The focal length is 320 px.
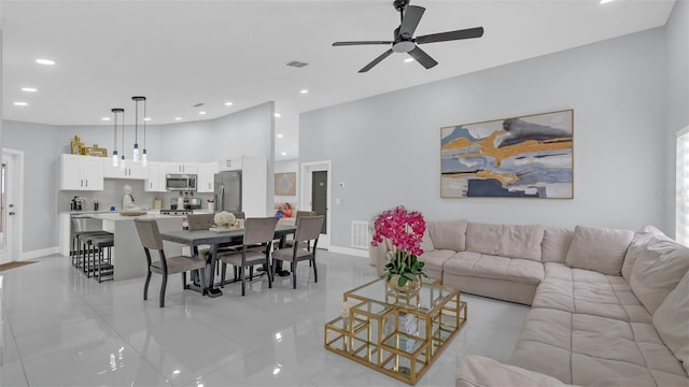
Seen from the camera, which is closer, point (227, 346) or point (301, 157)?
point (227, 346)

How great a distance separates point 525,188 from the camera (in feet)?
14.1

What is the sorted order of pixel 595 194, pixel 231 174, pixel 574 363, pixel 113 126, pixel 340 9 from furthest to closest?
pixel 113 126
pixel 231 174
pixel 595 194
pixel 340 9
pixel 574 363

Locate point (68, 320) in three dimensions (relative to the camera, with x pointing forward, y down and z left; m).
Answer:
(3.07, 1.23, 2.67)

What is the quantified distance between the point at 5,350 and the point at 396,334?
304cm

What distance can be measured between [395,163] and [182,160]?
5351mm

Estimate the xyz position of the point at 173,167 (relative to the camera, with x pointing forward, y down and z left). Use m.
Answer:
(7.43, -0.62, 3.99)

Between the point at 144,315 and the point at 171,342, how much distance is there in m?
0.81

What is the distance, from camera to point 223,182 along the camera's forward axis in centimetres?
638

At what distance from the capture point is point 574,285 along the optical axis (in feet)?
9.57

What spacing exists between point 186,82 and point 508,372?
5433 millimetres

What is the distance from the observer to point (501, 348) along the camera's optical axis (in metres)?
2.54

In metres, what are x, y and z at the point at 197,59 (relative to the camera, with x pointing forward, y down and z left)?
(4.13, -1.74, 1.91)

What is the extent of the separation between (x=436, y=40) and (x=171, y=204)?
23.1 ft

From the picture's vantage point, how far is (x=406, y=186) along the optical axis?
5.49 metres

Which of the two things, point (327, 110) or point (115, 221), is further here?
point (327, 110)

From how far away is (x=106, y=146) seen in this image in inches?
293

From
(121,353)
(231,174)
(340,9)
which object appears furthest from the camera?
(231,174)

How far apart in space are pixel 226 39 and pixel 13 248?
6.41 meters

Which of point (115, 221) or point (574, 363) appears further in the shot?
point (115, 221)

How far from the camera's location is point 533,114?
4.27 m

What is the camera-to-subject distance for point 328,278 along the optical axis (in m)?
4.57

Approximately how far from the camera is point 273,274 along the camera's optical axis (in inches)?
178
